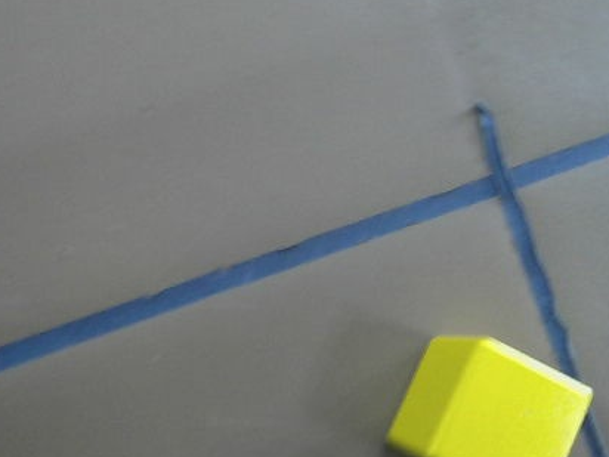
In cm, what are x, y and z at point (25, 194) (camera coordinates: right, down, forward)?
(-11.5, -1.4, 27.6)

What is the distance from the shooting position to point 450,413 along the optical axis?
0.252m

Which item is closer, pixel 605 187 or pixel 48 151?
pixel 48 151

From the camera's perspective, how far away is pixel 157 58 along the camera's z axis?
29.5cm

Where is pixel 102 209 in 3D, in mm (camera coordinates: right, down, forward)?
(-84, -8, 280)

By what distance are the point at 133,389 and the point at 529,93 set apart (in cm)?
21.4

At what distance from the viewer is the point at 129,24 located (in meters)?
0.296

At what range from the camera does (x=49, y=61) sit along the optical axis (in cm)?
28.7

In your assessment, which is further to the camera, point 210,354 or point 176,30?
point 176,30

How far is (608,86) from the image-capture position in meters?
0.326

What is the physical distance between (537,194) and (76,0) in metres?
0.216

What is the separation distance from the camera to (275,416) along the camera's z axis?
0.277m

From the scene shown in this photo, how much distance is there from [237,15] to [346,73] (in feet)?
0.176

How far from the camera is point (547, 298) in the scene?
30.5 centimetres

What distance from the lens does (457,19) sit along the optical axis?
0.320m

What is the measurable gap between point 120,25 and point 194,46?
33 mm

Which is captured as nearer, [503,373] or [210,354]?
[503,373]

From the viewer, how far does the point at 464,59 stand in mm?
317

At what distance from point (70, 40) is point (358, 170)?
5.29 inches

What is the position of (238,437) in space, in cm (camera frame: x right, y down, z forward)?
(-2.7, 8.5, 27.3)

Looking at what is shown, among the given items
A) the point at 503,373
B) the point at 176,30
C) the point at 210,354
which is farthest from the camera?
the point at 176,30

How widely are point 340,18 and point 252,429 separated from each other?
7.12 inches

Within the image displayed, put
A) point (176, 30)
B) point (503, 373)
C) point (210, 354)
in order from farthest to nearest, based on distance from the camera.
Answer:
point (176, 30), point (210, 354), point (503, 373)
